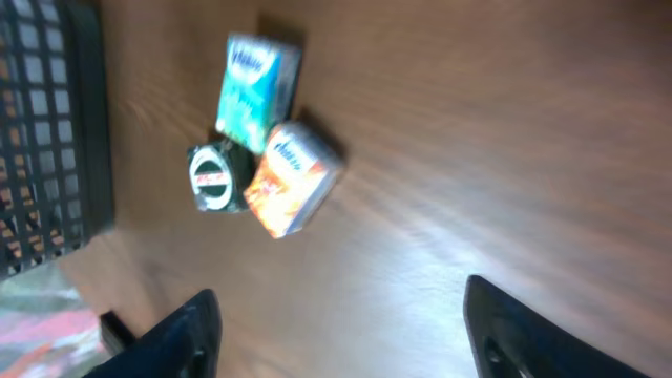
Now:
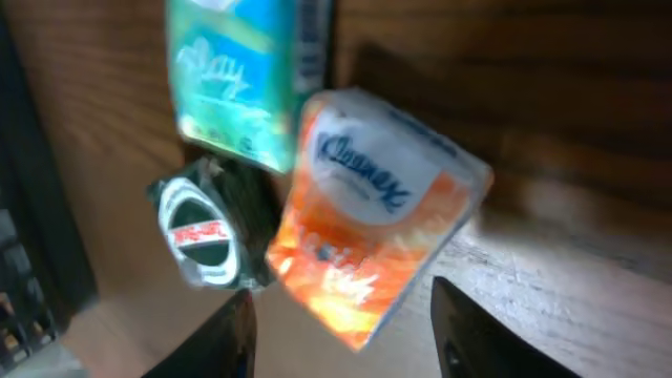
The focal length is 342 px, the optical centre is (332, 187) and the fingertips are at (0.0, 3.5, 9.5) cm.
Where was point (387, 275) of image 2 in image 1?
[293, 201]
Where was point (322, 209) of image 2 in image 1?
[271, 170]
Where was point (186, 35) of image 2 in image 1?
[230, 89]
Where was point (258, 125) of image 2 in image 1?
[253, 132]
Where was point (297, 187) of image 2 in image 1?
[262, 161]
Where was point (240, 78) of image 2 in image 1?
[250, 112]
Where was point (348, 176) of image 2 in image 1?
[282, 159]
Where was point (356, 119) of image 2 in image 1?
[293, 136]
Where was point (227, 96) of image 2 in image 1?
[243, 118]
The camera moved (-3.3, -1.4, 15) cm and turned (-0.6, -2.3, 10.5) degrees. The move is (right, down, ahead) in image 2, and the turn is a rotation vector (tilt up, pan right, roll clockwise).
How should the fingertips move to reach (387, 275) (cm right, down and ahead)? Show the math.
Match in image 1: (293, 201)
Lens distortion: small
Corrected for the turn = (293, 201) rotated by (0.6, 2.3, -10.5) degrees = (310, 203)
Disparity in x = 310 - 387 = -77 px
Pixels from centre = 310 - 332 = -22 px
Depth = (focal length * move right - pixels from centre * move ahead) / disparity = (342 * (-3.3) - (-22) * 15) / (-77) = (-1128.6 - (-330)) / (-77) = -798.6 / (-77) = 10.4 cm
Right of the camera = (x - centre x) * depth / focal length = (387 - 332) * 10.4 / 342 = 1.7 cm
Down from the camera = (y - centre y) * depth / focal length = (275 - 187) * 10.4 / 342 = 2.7 cm
From the fingertips = (right, down, depth) - fingertips = (1.7, 2.7, 10.4) - (0.0, 3.5, 9.5) = (1.7, -0.8, 0.9) cm
Between the fingers? maybe
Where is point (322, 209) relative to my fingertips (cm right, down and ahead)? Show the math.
Match in image 1: (271, 170)
Lens distortion: small
Corrected for the turn = (271, 170) rotated by (0.6, 2.3, -10.5) degrees = (283, 177)
Disparity in x = 283 - 322 = -39 px
Pixels from centre = 283 - 332 = -49 px
Depth = (focal length * move right - pixels from centre * move ahead) / disparity = (342 * (-3.3) - (-49) * 15) / (-39) = (-1128.6 - (-735)) / (-39) = -393.6 / (-39) = 10.1 cm
Right of the camera = (x - centre x) * depth / focal length = (322 - 332) * 10.1 / 342 = -0.3 cm
Down from the camera = (y - centre y) * depth / focal length = (209 - 187) * 10.1 / 342 = 0.6 cm
From the fingertips = (right, down, depth) - fingertips = (-0.3, 0.6, 10.1) - (0.0, 3.5, 9.5) = (-0.3, -2.9, 0.6) cm
Between the fingers? no
